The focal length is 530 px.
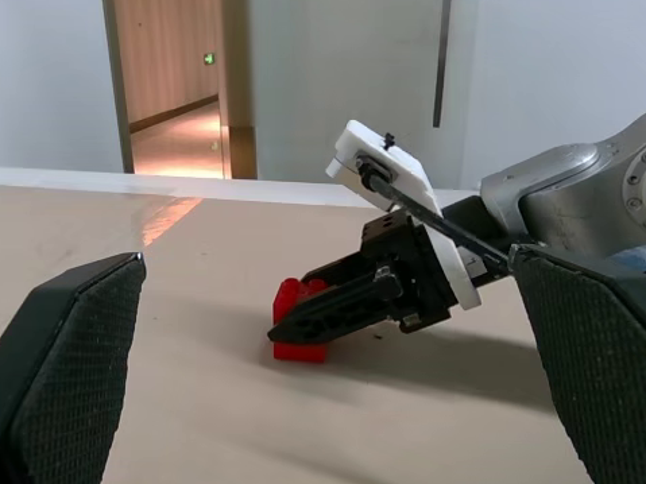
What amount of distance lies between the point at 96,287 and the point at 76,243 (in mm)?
448

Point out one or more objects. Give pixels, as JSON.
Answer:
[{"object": "doorway", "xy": [174, 37]}]

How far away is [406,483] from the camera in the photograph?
0.743 ft

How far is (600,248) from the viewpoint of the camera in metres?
0.254

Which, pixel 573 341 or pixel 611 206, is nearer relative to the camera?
pixel 573 341

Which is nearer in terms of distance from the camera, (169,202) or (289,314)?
(289,314)

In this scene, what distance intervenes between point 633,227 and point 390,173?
11.0 cm

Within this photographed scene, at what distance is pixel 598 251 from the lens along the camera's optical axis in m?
0.255

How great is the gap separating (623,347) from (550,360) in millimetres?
20

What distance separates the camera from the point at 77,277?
8.1cm

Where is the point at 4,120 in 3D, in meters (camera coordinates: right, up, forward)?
(-0.510, 0.195, 0.808)

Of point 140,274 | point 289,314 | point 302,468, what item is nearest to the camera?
point 140,274

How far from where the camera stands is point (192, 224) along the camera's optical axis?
53.2 cm

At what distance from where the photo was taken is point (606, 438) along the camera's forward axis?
0.077m

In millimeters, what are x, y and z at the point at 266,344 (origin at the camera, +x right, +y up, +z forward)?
(-34, -62, 319)

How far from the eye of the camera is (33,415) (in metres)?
0.057

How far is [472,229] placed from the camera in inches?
10.81
